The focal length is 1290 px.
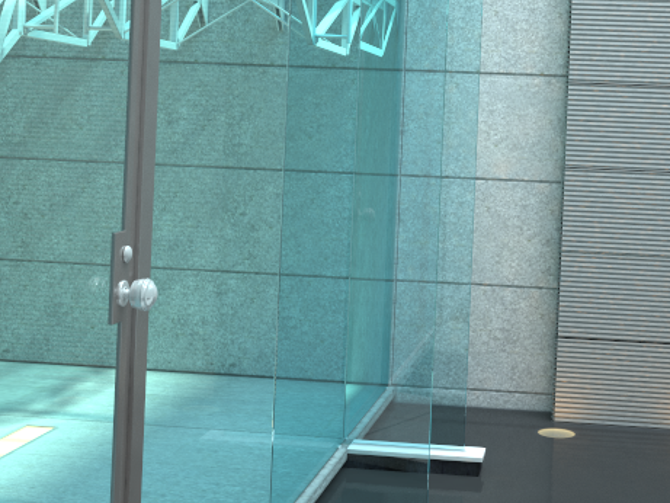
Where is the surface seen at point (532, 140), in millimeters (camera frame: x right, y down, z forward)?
(750, -420, 4838)

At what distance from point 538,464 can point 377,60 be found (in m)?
1.67

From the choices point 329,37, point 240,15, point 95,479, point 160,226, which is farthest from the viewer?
point 329,37

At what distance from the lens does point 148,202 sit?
2153 mm

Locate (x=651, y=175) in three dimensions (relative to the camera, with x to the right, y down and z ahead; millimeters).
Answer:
(1147, -273, 4589)

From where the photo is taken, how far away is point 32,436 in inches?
70.8

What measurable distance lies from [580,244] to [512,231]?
0.32 metres

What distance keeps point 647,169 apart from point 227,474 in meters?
2.39

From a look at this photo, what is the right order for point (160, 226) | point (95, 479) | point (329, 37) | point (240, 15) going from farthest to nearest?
point (329, 37) → point (240, 15) → point (160, 226) → point (95, 479)

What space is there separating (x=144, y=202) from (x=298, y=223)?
99 centimetres

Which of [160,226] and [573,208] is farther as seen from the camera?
[573,208]

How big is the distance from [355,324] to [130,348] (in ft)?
3.36

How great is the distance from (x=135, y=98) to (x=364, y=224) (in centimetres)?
107

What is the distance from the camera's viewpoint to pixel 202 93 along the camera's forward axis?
2.42m

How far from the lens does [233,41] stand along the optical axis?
8.53 ft

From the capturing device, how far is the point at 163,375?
7.60ft

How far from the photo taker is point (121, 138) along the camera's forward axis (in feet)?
6.69

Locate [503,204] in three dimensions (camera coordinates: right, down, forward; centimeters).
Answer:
(64, -18, 488)

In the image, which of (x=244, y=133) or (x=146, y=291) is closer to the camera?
(x=146, y=291)

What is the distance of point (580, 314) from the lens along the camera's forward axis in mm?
4676

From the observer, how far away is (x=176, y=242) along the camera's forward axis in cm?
234

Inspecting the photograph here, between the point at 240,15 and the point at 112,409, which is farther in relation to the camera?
the point at 240,15

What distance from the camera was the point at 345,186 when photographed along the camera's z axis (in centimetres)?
307
